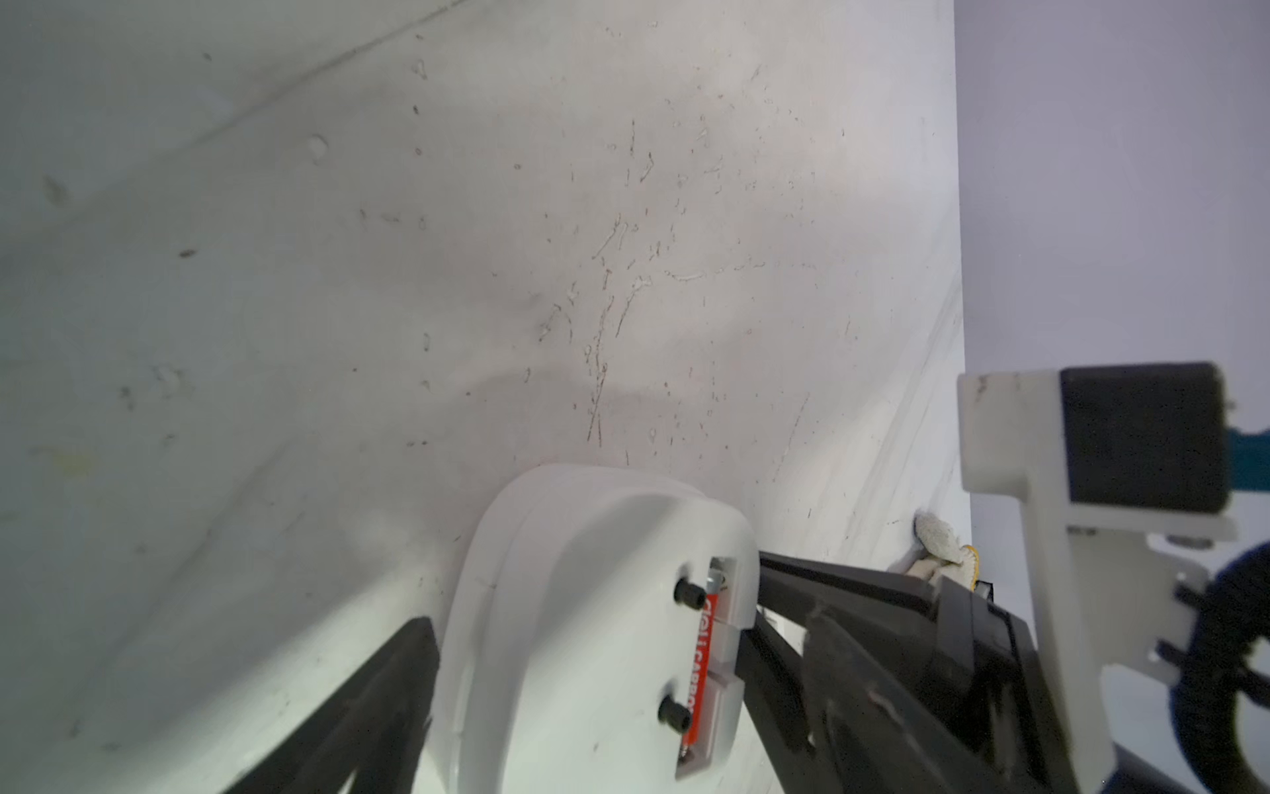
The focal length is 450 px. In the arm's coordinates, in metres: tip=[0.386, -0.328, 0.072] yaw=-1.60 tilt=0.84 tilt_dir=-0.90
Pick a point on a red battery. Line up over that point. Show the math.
Red battery: pixel (701, 660)
Spot straight below the gripper: (596, 625)
Offset right in the image ≈ 0.041 m
Offset up in the image ≈ -0.023 m
Image right, in the arm's axes = (cos(yaw), sin(yaw)) = (cos(-1.60), sin(-1.60)) = (-0.029, -1.000)
Image up, in the arm's axes = (-sin(yaw), cos(yaw)) = (1.000, -0.029)
Move = offset right · image right + offset up · image up = 0.041 · (-0.029, -1.000) + (-0.023) · (1.000, -0.029) = (-0.024, -0.040) m
Goal = tip + move = (0.386, -0.328) + (-0.024, -0.040) = (0.362, -0.368) m
Distance to move = √((-0.024)² + (-0.040)²) = 0.047 m
Lined up already (within 0.02 m)? 0.047 ≥ 0.02, so no
